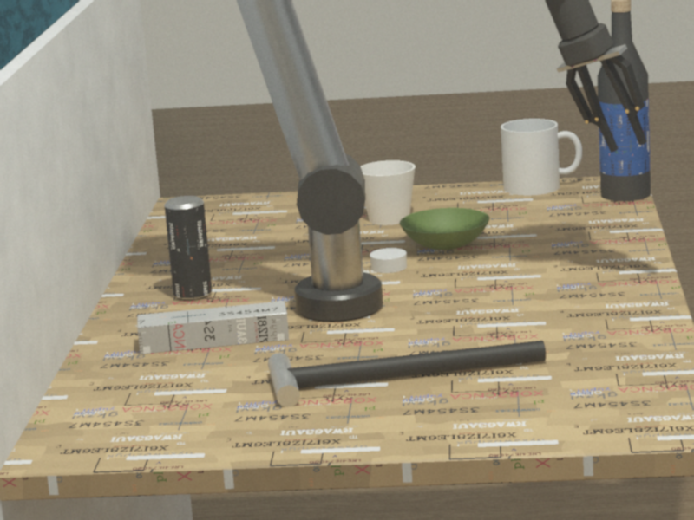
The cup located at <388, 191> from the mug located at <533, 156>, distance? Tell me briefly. About 0.26 m.
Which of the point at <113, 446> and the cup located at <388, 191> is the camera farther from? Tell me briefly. I think the cup located at <388, 191>.
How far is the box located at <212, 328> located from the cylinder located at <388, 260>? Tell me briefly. Estimated: 0.34 m.
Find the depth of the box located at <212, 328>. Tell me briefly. It's roughly 2.38 m from the lens.
